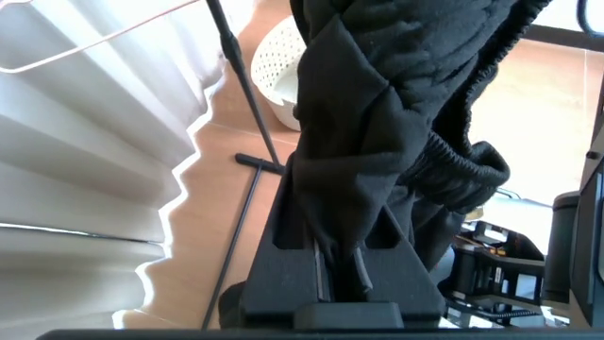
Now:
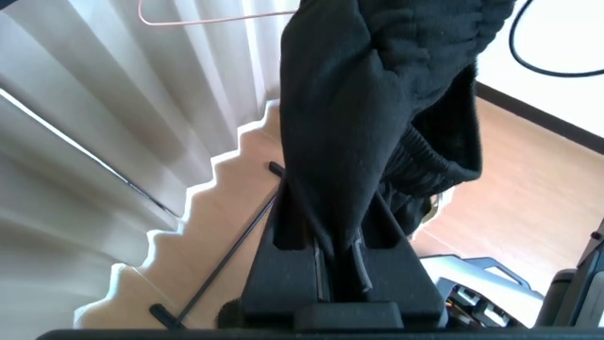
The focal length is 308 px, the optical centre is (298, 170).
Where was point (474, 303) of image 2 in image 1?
[473, 228]
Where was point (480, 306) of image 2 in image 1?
[479, 228]
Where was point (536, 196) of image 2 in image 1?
[501, 103]
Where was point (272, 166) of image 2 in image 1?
[239, 158]
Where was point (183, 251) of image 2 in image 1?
[179, 274]
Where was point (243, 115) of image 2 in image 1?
[187, 116]
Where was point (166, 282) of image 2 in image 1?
[174, 310]
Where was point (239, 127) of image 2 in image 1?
[187, 128]
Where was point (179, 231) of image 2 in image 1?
[168, 255]
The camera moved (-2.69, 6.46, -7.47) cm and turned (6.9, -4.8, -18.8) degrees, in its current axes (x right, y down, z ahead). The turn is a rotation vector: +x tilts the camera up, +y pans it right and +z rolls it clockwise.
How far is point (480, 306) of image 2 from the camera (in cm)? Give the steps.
Same point in image 1: (479, 228)
Lens distortion: small
Without the rotation = (479, 228) rotated by (-6.9, 4.8, 18.8) degrees = (486, 337)
Disparity in y = 337 − 306 = 31 px
Pixels from centre = 337 − 170 = 167 px
Depth = (focal length × move down − pixels from centre × move ahead) / disparity = (308 × 6.46 − 167 × (-7.47)) / 31 = (1989.68 − (-1247.49)) / 31 = 3237.17 / 31 = 104.4 cm
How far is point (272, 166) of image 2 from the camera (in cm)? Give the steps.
Same point in image 1: (239, 158)
Lens distortion: small
Without the rotation = (239, 158) rotated by (-6.9, 4.8, 18.8) degrees = (266, 180)
Disparity in y = 180 − 166 = 14 px
Pixels from centre = 180 − 170 = 10 px
Depth = (focal length × move down − pixels from centre × move ahead) / disparity = (308 × 6.46 − 10 × (-7.47)) / 14 = (1989.68 − (-74.7)) / 14 = 2064.38 / 14 = 147.5 cm
